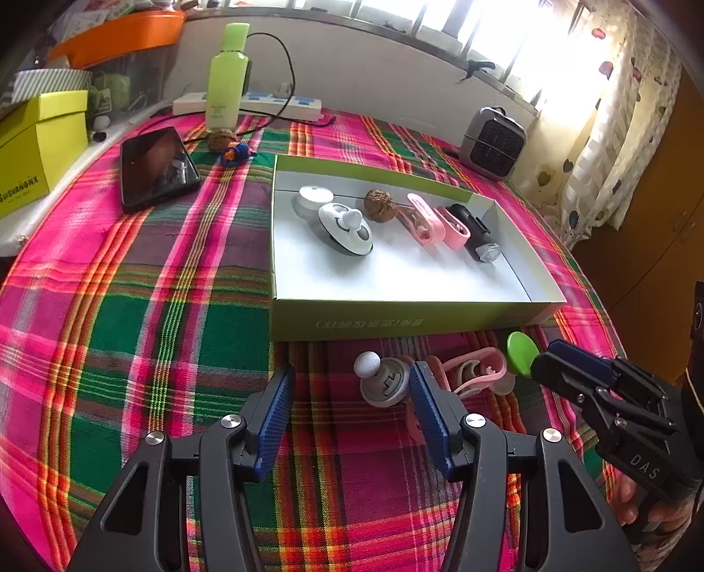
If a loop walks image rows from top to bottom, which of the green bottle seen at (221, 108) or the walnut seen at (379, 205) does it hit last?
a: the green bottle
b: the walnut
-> b
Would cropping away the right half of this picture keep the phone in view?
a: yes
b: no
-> a
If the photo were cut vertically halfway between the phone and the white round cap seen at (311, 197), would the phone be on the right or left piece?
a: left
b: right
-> a
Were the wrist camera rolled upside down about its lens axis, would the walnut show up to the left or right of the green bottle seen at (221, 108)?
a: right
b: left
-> b
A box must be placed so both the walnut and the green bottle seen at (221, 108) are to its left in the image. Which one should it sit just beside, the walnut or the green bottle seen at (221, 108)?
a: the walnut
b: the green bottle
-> a
